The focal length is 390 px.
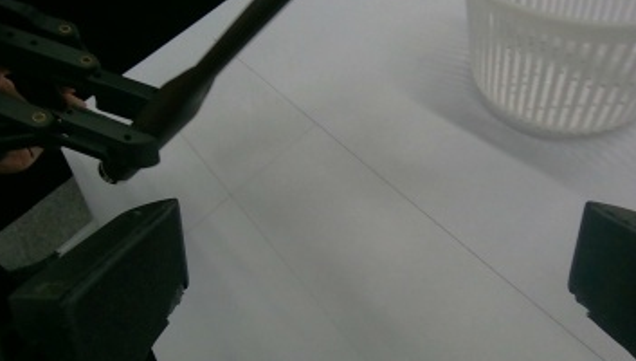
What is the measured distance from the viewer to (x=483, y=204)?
249 mm

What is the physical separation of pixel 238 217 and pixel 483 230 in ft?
0.59

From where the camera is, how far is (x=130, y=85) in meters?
0.19

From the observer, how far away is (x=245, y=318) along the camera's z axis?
262 millimetres

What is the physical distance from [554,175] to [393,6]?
23.0 cm

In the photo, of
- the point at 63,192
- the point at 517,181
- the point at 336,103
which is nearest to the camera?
the point at 517,181

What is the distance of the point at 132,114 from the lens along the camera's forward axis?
20.0 centimetres

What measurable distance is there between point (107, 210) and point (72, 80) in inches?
7.41

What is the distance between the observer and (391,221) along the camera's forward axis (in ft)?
0.87

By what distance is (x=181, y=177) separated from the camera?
350mm

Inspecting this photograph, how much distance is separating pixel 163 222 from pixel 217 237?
0.756 ft

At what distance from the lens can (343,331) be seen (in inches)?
9.32

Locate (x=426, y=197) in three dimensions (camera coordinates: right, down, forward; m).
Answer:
(0.075, 0.012, 0.266)

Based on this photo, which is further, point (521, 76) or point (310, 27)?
point (310, 27)

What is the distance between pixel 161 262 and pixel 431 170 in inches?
8.91

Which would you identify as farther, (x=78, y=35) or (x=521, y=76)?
(x=521, y=76)

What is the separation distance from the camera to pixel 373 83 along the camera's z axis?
0.34 metres

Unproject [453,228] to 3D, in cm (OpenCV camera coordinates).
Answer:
(8.7, 3.1, 24.8)

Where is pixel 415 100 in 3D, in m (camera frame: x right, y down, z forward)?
(0.078, -0.064, 0.313)

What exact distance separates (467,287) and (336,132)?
158 mm

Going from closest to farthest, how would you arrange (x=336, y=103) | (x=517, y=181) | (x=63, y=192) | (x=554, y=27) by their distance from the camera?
(x=554, y=27) < (x=517, y=181) < (x=336, y=103) < (x=63, y=192)

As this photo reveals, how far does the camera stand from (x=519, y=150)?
260mm

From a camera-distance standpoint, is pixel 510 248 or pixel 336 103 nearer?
pixel 510 248
